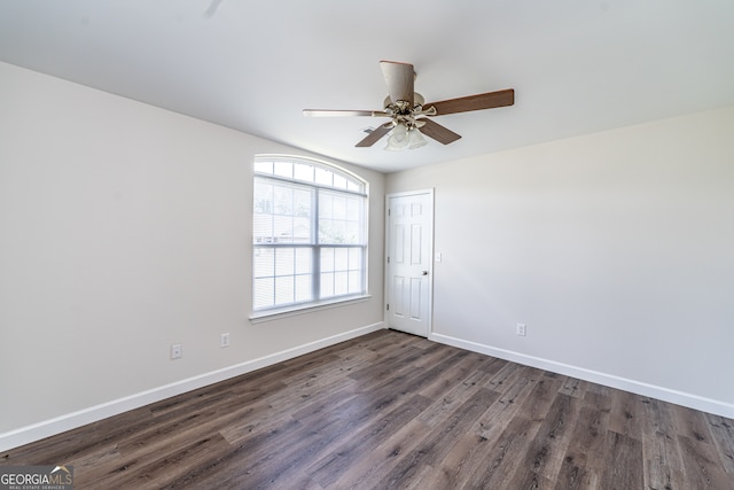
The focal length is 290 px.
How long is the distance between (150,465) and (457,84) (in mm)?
3088

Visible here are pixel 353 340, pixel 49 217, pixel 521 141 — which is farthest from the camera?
pixel 353 340

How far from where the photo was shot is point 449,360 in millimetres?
3408

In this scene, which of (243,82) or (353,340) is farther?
(353,340)

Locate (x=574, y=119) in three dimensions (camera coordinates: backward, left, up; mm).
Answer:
(-2584, -1814, 1095)

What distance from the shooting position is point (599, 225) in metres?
2.88

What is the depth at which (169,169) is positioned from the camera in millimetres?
2514

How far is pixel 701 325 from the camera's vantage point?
2.43 metres

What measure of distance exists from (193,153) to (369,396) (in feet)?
8.80

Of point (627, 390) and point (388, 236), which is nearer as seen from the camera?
point (627, 390)

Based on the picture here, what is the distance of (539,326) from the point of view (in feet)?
10.6

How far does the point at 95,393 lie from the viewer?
2186mm

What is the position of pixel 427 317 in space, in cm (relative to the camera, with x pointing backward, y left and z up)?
(-414, -85, -102)

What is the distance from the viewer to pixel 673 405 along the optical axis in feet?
8.17

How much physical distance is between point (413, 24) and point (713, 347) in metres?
3.34

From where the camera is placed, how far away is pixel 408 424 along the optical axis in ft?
7.27

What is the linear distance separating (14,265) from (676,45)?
4173 mm

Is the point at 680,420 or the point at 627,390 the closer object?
the point at 680,420

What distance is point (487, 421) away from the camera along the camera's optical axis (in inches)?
88.8

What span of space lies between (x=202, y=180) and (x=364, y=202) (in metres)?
2.22

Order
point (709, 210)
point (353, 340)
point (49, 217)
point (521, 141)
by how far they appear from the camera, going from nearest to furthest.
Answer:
point (49, 217) < point (709, 210) < point (521, 141) < point (353, 340)

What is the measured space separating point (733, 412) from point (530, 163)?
2.63 m

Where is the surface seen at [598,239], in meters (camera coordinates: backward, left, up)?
(-2.88, -2.26, 0.06)
